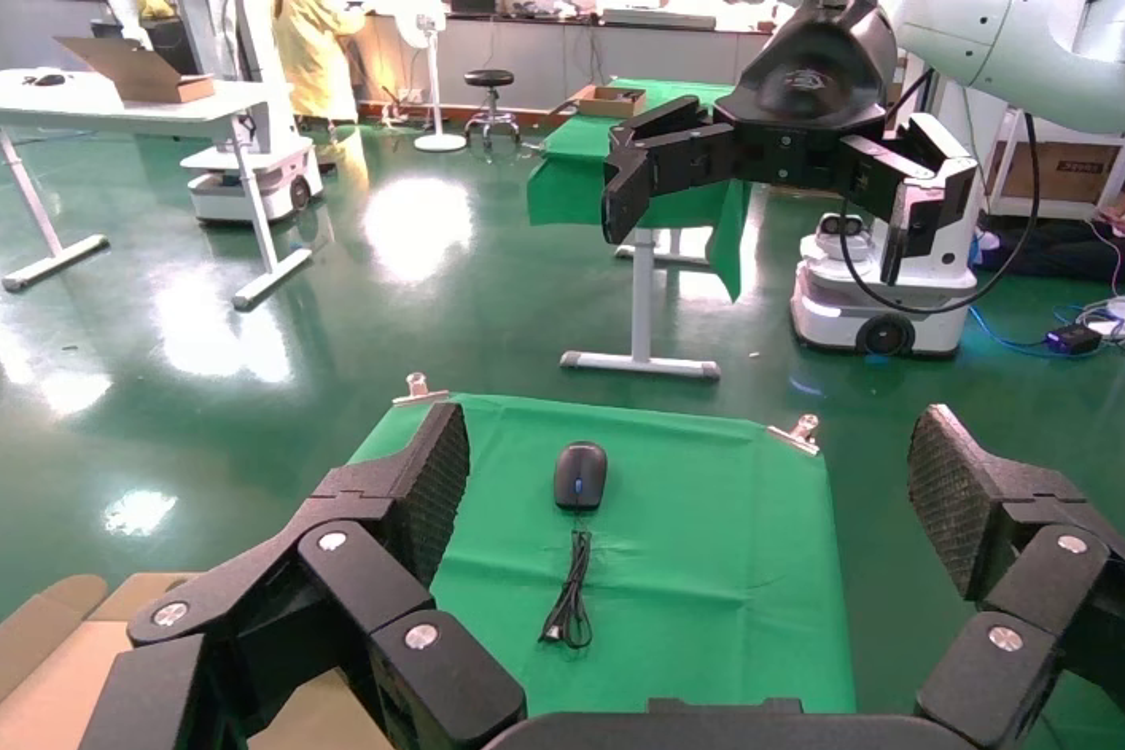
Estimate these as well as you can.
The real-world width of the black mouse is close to 6 centimeters.
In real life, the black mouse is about 8 centimeters long.
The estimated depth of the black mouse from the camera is 80 centimeters.
